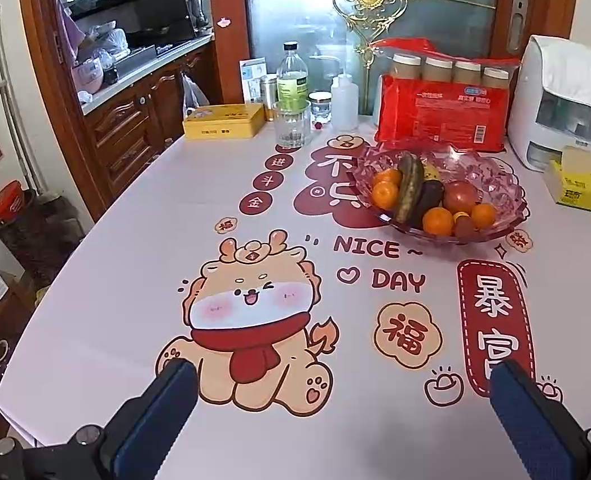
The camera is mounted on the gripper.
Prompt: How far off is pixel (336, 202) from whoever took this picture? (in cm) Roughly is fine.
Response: 57

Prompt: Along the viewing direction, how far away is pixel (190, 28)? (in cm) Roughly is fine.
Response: 188

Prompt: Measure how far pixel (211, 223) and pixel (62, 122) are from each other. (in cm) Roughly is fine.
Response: 103

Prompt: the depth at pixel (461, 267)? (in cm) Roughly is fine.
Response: 44

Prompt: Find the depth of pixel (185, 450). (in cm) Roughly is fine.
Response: 30

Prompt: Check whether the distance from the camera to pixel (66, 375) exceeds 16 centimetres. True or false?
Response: true

